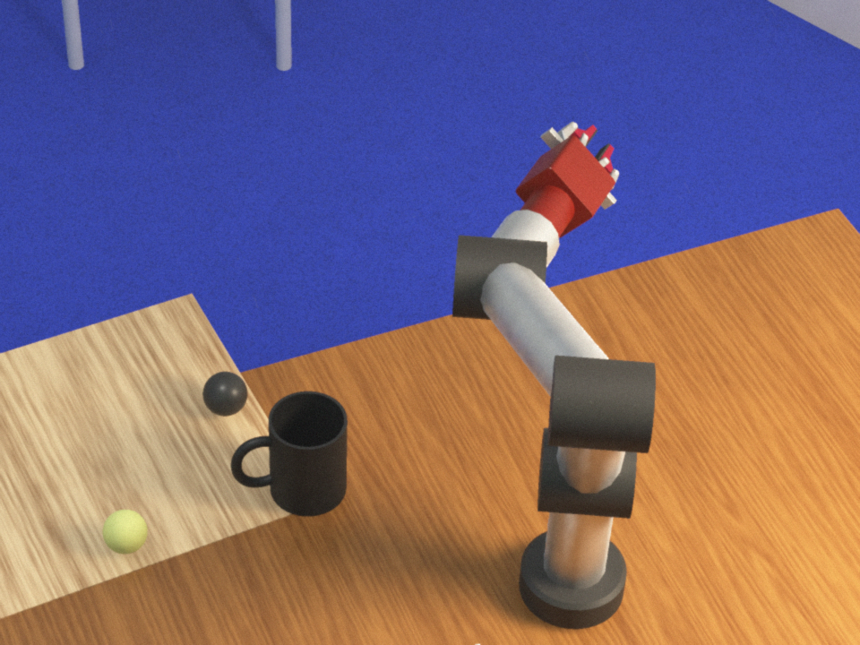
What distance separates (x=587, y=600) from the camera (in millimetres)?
1837

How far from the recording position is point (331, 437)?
1949 mm

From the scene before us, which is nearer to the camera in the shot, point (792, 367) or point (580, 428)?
point (580, 428)

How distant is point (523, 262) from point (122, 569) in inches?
17.88

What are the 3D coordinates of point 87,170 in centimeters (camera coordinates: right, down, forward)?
(-59.5, -26.4, 366.8)

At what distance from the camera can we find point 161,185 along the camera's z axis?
3647 millimetres

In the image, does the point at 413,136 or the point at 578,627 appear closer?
the point at 578,627

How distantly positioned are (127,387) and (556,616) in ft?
1.60

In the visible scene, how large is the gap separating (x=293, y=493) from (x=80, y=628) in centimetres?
22.6

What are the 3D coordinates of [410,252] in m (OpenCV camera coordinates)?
(-0.032, -0.118, 3.551)

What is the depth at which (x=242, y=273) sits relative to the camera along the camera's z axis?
3.50 m

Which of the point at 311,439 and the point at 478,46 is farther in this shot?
the point at 478,46

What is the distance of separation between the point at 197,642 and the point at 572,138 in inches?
22.31

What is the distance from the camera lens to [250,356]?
11.036 feet

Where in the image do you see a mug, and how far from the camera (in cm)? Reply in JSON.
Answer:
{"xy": [300, 468], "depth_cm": 188.9}

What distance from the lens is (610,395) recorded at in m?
1.61

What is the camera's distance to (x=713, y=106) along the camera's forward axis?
151.91 inches

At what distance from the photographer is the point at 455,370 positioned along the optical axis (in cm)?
207.6
